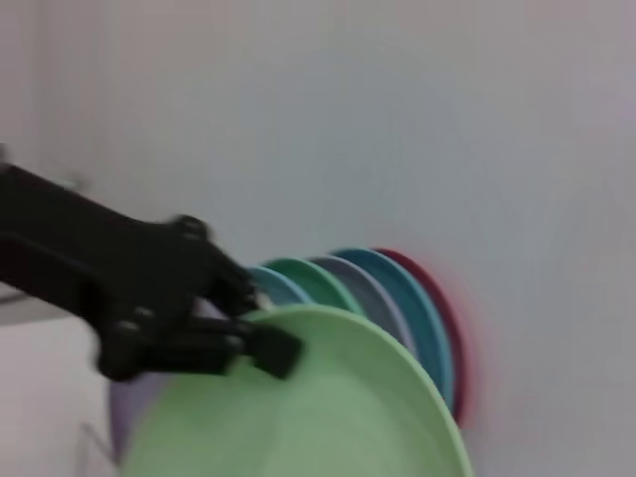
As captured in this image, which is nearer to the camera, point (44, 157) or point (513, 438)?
point (513, 438)

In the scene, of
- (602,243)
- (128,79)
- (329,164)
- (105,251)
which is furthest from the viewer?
(128,79)

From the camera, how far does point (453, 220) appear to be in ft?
1.500

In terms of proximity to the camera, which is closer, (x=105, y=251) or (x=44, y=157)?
(x=105, y=251)

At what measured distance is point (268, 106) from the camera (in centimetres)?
58.5

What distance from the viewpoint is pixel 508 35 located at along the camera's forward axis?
40.1 cm

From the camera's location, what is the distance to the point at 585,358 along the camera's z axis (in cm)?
40.1

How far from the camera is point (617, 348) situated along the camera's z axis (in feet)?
1.266

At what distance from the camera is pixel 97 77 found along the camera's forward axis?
869mm

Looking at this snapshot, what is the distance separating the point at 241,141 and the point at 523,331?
13.72 inches

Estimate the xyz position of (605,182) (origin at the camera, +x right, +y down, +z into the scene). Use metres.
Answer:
(0.172, -0.035, 0.372)

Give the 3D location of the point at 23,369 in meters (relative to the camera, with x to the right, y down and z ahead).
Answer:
(-0.348, 0.149, 0.701)

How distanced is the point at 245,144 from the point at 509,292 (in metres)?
0.319

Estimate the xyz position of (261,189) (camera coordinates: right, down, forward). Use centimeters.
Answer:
(-6.6, -5.3, 62.7)

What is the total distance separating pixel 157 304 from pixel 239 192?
0.407 m

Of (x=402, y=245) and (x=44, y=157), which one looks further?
(x=44, y=157)

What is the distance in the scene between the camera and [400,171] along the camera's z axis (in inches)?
19.06

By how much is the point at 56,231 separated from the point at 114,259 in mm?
27

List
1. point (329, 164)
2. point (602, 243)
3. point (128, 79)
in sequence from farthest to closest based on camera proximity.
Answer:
point (128, 79), point (329, 164), point (602, 243)

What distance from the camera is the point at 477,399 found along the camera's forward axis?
1.547 ft

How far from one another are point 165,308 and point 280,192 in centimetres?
35.2

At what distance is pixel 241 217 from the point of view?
0.663 meters

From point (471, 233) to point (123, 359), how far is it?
280 millimetres
